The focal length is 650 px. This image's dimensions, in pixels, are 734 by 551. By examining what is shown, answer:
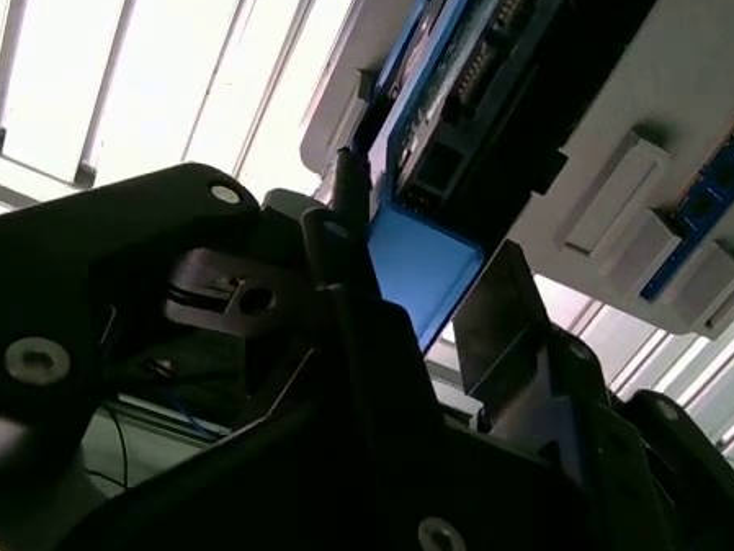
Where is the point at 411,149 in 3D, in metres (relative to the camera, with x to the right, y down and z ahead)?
(0.008, -0.024, 0.122)

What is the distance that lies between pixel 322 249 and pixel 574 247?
0.20 metres

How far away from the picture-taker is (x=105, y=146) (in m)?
0.28

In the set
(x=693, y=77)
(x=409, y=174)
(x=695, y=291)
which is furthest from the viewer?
(x=695, y=291)

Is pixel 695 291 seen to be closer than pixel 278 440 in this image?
No

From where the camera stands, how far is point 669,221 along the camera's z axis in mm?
272

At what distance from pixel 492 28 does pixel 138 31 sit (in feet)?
0.62

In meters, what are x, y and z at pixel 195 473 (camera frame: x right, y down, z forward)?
(-0.018, 0.020, 0.066)

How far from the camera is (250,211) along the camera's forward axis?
107 mm

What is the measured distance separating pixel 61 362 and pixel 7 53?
241mm

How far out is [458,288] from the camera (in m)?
0.12

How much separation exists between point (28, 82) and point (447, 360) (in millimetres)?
226

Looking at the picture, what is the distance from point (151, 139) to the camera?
0.27 m

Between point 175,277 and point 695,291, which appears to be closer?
point 175,277

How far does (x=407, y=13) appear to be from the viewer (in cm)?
24.1

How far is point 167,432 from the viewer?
49.35 inches

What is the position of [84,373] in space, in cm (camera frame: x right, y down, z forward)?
(-2.9, 1.0, 6.7)

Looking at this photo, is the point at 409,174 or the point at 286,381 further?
the point at 409,174

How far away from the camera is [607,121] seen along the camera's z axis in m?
0.26

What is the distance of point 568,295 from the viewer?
0.31 meters

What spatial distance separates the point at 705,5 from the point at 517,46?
17.3 cm

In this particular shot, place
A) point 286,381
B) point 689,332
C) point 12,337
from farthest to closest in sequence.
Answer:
point 689,332 → point 286,381 → point 12,337

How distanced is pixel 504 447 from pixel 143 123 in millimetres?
231
